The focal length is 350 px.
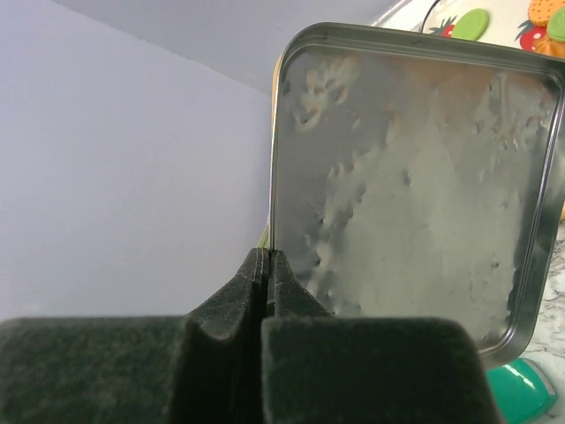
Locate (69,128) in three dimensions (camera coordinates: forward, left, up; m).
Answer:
(0.657, 0.415, 0.165)

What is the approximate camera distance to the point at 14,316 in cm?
57.5

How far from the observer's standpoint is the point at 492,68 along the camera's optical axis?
0.169 m

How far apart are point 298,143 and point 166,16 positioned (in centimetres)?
69.0

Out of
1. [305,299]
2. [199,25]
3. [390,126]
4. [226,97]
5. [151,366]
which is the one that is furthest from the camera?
[226,97]

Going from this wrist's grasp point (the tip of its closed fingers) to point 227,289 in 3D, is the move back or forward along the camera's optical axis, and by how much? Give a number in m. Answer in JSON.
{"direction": "back", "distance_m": 0.051}

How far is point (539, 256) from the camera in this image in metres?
0.192

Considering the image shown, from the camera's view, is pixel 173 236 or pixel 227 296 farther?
pixel 173 236

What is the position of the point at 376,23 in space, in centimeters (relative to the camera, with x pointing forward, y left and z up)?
(61.8, -16.4, 34.4)

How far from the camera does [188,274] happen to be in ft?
2.402

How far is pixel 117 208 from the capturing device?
681 millimetres

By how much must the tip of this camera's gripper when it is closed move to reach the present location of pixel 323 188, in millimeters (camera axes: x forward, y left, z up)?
(5, -23, 31)

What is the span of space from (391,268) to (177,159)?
66.4 centimetres

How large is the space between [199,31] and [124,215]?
406mm

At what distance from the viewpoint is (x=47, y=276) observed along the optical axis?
60.6 centimetres

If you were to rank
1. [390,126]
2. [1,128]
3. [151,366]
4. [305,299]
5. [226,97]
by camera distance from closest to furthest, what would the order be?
[151,366] → [305,299] → [390,126] → [1,128] → [226,97]

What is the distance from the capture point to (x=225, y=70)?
82.8 centimetres

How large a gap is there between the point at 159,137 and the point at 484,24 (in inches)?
24.10

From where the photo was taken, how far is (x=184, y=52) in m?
0.782

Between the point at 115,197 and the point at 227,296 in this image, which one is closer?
the point at 227,296

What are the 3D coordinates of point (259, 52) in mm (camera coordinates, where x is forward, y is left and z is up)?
(753, 55, 354)

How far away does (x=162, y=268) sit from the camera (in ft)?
2.322

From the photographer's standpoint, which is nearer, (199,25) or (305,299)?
(305,299)

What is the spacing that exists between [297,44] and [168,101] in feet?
2.315

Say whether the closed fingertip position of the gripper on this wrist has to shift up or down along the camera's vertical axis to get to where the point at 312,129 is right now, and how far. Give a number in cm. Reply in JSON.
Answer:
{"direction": "up", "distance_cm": 5.5}

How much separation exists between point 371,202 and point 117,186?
64.5 cm

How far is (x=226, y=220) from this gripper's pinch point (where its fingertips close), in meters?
0.656
